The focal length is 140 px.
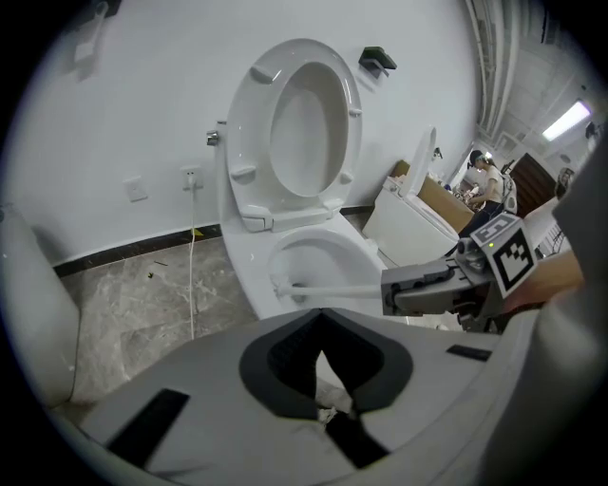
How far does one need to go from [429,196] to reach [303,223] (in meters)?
1.21

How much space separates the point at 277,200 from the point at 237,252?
0.475 feet

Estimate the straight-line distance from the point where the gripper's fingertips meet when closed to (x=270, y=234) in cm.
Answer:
25.9

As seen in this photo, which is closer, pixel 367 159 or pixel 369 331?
pixel 369 331

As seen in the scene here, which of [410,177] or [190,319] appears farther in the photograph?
[410,177]

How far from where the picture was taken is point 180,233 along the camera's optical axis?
56.3 cm

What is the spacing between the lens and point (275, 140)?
0.902ft

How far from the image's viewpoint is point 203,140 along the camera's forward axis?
38.3 cm

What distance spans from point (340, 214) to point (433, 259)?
79.8 centimetres

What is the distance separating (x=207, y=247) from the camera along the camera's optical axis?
0.65 meters

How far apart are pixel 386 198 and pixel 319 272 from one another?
759 mm

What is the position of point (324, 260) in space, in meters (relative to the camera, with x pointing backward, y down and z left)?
(-0.496, 0.075, -0.037)

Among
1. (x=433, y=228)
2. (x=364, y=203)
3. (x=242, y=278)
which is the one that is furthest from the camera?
(x=364, y=203)

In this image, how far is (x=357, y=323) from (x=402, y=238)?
1.03 metres

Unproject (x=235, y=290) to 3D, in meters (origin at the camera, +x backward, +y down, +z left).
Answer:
(-0.557, 0.227, 0.344)

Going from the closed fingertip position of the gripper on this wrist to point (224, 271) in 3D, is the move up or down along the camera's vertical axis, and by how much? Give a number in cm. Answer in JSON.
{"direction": "down", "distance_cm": 9.7}

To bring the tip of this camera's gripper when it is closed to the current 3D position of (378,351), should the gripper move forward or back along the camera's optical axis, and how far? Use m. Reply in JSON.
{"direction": "back", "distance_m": 0.058}

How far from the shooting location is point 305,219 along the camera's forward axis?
377 millimetres

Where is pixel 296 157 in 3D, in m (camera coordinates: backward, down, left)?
(-0.330, -0.208, 0.043)

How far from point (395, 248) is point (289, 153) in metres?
0.98

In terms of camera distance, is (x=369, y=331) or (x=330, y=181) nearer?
(x=369, y=331)

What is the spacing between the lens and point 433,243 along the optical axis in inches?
29.95

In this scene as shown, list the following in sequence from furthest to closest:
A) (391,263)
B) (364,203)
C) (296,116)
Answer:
(364,203) > (391,263) > (296,116)

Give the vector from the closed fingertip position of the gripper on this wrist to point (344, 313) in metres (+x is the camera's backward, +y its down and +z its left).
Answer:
(0.016, 0.000, -0.014)

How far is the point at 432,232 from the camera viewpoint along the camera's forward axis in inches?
29.38

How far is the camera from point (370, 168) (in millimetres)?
1009

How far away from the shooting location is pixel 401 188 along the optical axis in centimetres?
81.7
